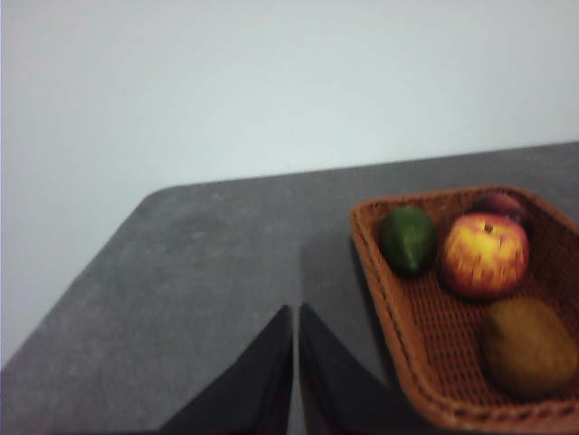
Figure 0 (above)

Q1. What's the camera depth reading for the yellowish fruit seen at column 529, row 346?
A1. Its depth is about 0.261 metres.

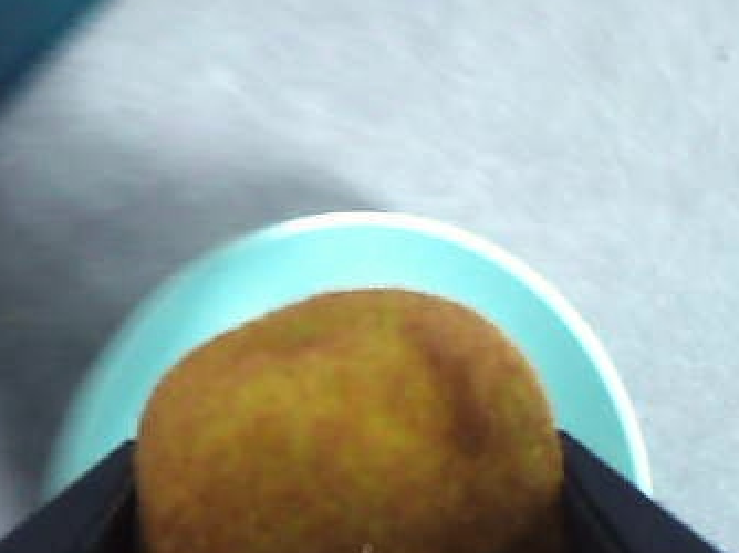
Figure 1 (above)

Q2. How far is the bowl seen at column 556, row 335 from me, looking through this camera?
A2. The depth is 0.230 metres.

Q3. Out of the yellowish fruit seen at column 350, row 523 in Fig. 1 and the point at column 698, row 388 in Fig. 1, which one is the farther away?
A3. That's the point at column 698, row 388 in Fig. 1.

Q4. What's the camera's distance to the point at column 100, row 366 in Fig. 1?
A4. Approximately 0.248 metres.

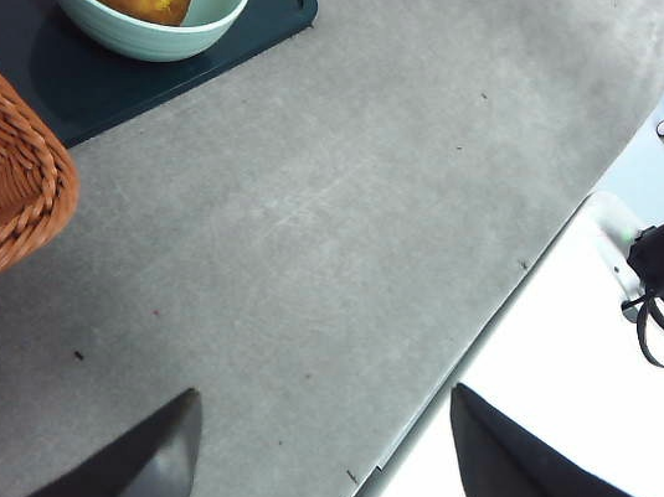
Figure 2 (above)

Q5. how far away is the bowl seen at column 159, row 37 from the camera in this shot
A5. Roughly 0.320 metres.

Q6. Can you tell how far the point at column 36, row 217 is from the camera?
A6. About 0.234 metres.

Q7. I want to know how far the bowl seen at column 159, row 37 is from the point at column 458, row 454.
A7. Approximately 0.288 metres.

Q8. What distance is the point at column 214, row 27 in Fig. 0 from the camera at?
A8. The depth is 0.635 metres.

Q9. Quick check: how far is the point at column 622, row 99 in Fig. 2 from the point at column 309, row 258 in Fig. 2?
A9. approx 0.435 metres

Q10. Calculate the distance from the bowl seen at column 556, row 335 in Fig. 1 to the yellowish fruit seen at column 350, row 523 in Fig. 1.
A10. Straight line: 0.145 metres.

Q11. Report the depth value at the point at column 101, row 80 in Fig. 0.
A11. About 0.665 metres from the camera.

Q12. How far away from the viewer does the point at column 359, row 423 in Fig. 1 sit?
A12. About 0.096 metres from the camera.

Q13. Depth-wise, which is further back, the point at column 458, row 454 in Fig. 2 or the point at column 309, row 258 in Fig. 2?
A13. The point at column 309, row 258 in Fig. 2, it's more distant.

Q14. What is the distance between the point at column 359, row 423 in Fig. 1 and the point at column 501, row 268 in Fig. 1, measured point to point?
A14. roughly 0.134 metres

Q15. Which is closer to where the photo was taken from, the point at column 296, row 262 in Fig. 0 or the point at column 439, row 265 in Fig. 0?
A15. Going with the point at column 439, row 265 in Fig. 0.

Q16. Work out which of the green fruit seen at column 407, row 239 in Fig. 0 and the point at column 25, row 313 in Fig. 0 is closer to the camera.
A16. The green fruit seen at column 407, row 239 in Fig. 0 is the nearer one.

